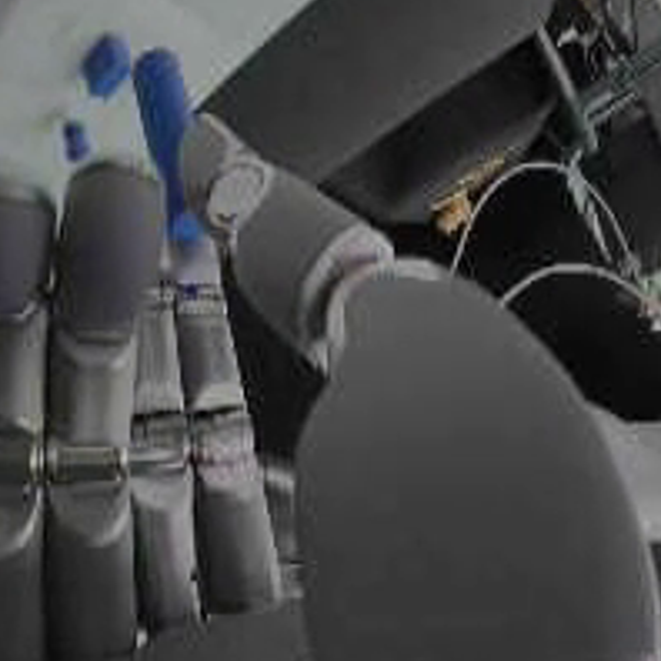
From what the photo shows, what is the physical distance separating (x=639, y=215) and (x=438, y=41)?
0.881m

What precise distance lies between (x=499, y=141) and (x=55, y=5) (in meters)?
1.292

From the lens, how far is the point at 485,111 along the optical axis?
1204 millimetres

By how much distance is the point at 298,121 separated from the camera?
0.437 metres

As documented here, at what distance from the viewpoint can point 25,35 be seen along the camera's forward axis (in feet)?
0.486

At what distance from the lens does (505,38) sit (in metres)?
0.505

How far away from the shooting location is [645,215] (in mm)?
978

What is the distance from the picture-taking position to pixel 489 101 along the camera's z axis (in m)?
1.190

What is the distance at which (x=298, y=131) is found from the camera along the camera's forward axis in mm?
462

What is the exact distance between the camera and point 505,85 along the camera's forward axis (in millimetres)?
1156

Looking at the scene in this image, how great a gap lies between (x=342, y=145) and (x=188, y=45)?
0.364m

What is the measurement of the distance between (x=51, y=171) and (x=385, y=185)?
3.935 ft

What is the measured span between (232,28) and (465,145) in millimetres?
1145

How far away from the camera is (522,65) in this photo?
1121mm

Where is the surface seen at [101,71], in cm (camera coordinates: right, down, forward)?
(-10.4, -9.9, 17.8)

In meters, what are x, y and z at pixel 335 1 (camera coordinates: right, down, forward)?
(0.008, -0.183, 0.280)

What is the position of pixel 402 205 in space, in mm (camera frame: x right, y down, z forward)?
(230, -315, 1386)
